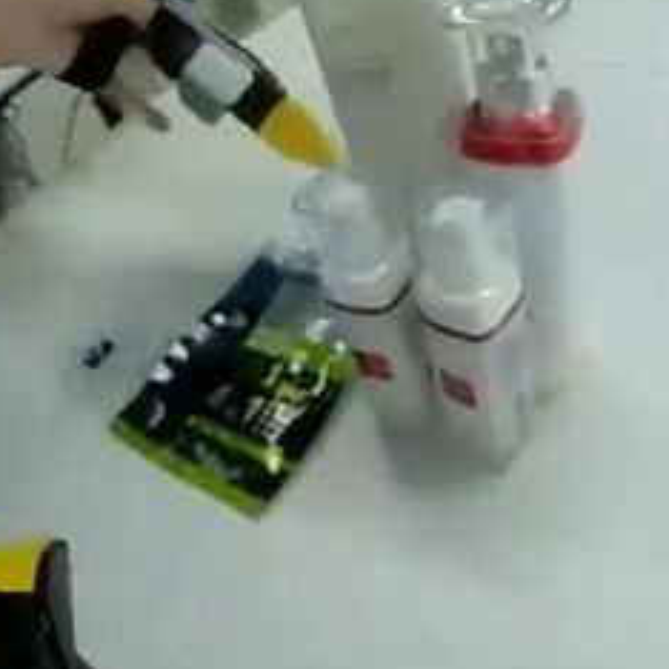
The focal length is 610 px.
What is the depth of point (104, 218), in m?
0.480
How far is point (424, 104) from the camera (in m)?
0.202
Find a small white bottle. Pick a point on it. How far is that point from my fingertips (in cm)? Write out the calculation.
Where the fingertips would meet: pixel (461, 527), depth ~ 12.8 cm
Small white bottle: pixel (467, 290), depth ~ 18.0 cm
Ahead = object depth - fingertip depth = 18.0 - 12.8 = 5.2 cm
Right of the fingertips ~ 0.6 cm
Down from the fingertips ~ -5.2 cm
Straight-line distance = sqrt(ahead**2 + right**2 + down**2) = sqrt(5.2**2 + 0.6**2 + (-5.2)**2) = 7.4 cm
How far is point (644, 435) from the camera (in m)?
0.234
